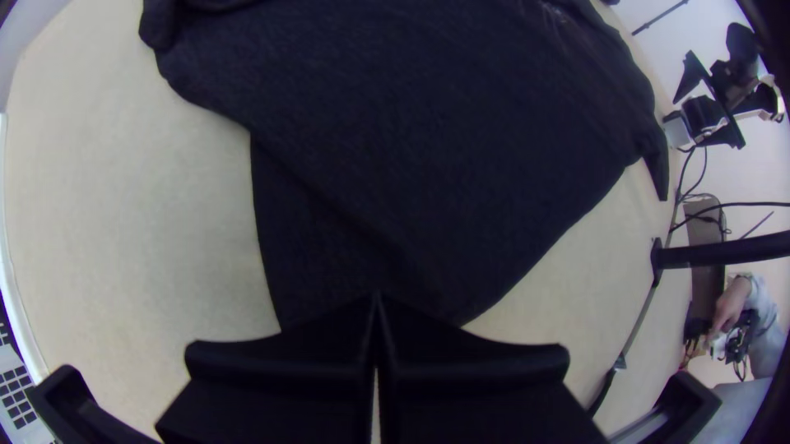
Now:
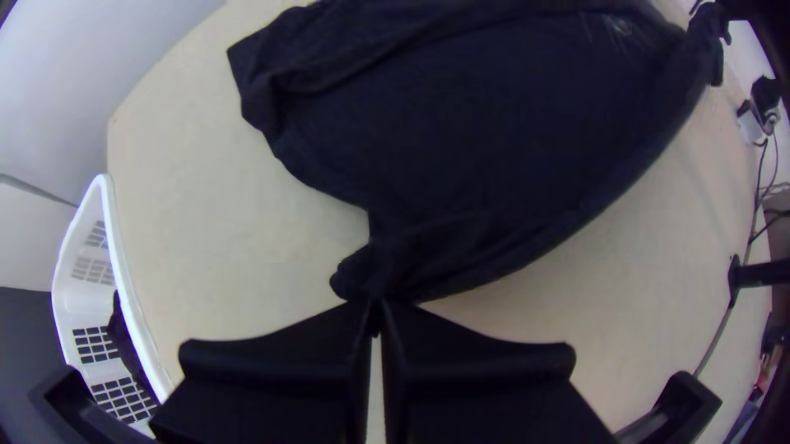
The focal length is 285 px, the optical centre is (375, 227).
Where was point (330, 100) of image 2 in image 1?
[230, 20]
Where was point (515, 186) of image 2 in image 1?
[422, 119]
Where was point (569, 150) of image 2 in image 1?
[486, 96]
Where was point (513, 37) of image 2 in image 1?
out of view
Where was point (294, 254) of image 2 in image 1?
[156, 183]
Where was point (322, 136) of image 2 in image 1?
[211, 53]
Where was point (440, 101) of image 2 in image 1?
[348, 30]
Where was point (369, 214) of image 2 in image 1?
[246, 134]
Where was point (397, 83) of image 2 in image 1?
[305, 9]
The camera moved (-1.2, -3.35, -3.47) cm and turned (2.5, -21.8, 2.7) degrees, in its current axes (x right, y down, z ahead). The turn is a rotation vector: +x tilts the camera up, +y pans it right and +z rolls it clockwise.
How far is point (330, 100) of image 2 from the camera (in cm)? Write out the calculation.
In image 1: (230, 20)
Lens distortion: too large to triangulate
Depth ≈ 21.3 cm
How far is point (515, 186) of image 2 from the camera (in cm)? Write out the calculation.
In image 1: (422, 119)
Lens distortion: too large to triangulate
Depth ≈ 18.1 cm
